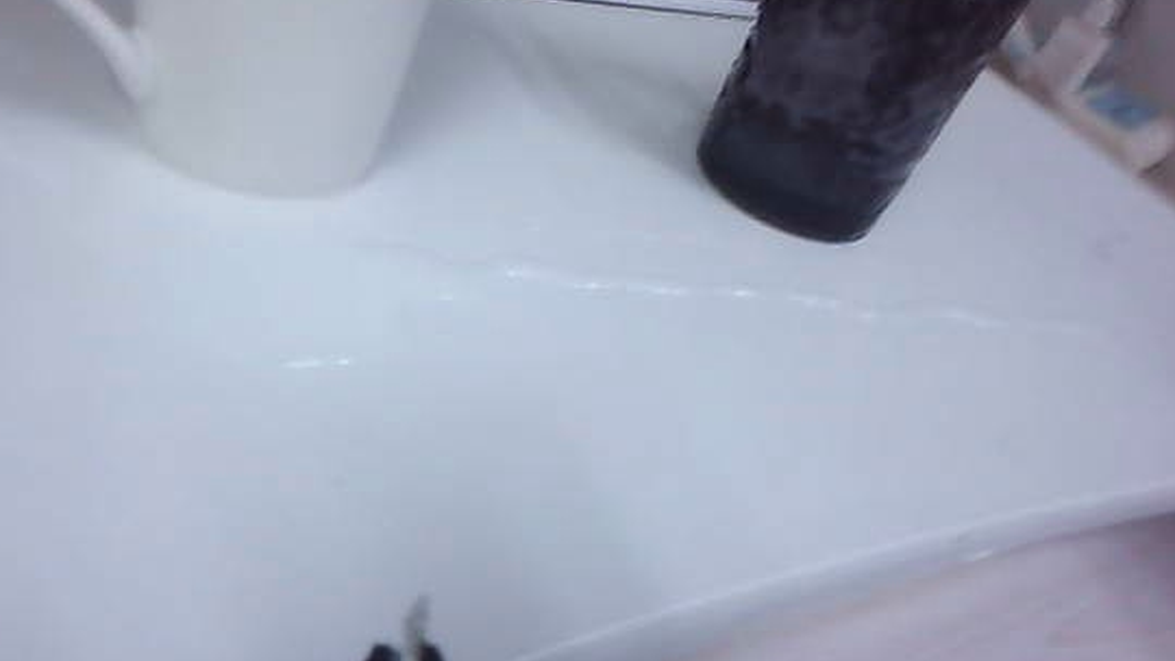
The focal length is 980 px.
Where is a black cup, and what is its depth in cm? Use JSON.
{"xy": [886, 9], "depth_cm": 29.6}
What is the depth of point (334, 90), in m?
0.261
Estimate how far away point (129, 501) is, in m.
0.192
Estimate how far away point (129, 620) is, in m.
0.174
